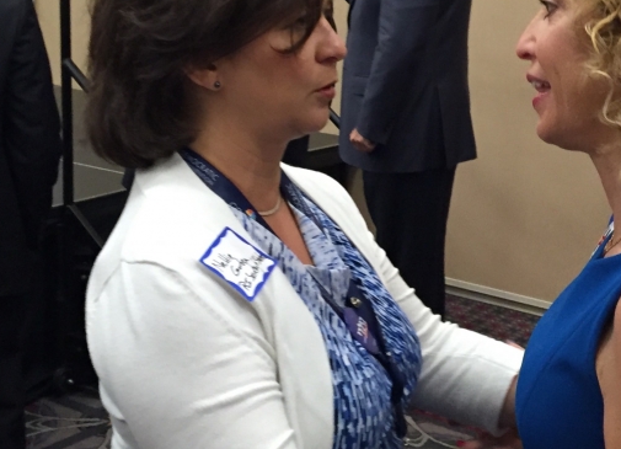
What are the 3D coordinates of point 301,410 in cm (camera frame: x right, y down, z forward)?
(-1, 21, 117)

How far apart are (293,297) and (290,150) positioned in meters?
2.44

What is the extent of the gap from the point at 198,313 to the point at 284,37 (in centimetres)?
39

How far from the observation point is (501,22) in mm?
4757

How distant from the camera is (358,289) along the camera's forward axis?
140 cm

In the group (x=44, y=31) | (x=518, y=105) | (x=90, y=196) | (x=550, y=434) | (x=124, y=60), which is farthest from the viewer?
(x=44, y=31)

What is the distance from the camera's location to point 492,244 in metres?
4.98

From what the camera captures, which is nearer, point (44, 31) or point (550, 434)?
point (550, 434)

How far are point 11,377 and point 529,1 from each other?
118 inches

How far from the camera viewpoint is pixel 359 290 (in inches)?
55.0

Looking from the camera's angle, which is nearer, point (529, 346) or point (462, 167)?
point (529, 346)

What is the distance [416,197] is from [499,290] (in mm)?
1170

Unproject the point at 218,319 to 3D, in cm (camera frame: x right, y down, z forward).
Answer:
(-10, 10, 113)

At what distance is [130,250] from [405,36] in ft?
9.01

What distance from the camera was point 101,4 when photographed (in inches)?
52.1

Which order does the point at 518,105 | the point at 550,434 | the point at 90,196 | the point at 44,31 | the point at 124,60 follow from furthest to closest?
the point at 44,31, the point at 518,105, the point at 90,196, the point at 124,60, the point at 550,434

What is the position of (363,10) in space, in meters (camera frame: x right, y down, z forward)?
(0.20, -0.82, 3.97)

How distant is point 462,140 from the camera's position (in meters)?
3.98

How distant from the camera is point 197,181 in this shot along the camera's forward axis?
50.8 inches

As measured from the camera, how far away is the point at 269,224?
1391 mm

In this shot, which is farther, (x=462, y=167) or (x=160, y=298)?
(x=462, y=167)

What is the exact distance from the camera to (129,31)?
131cm

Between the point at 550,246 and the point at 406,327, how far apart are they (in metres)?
3.48
